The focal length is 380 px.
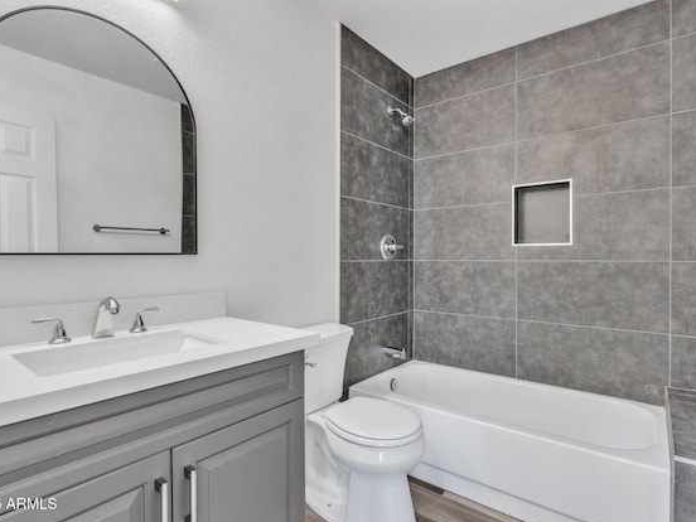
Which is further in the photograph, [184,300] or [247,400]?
[184,300]

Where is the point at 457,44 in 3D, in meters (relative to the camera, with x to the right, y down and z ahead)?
(0.70, -1.38, 2.35)

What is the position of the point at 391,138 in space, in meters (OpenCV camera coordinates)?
(0.31, -0.86, 2.60)

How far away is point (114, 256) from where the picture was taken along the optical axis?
1328 millimetres

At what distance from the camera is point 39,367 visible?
107 centimetres

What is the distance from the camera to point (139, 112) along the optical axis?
1.40 meters

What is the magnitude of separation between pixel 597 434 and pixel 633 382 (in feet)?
1.13

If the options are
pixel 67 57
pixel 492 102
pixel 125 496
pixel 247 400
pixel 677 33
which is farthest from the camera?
pixel 492 102

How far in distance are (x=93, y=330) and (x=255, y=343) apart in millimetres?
558

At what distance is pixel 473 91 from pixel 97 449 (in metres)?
2.71

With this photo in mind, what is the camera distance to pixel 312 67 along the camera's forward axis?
6.67 feet

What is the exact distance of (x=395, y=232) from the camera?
8.69 feet

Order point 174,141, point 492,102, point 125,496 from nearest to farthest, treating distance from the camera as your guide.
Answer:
point 125,496 → point 174,141 → point 492,102

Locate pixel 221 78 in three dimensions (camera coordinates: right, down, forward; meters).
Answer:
(-0.53, -0.77, 1.61)

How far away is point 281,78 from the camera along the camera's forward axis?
6.16 ft

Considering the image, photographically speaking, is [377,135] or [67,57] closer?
[67,57]

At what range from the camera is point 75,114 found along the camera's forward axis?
125 cm

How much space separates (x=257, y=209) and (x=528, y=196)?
1.70 m

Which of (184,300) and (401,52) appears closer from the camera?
(184,300)

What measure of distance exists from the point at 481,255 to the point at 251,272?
1.55 m

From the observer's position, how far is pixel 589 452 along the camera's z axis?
4.75 feet

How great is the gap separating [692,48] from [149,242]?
2.70 m

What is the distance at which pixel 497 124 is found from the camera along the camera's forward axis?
8.00 ft
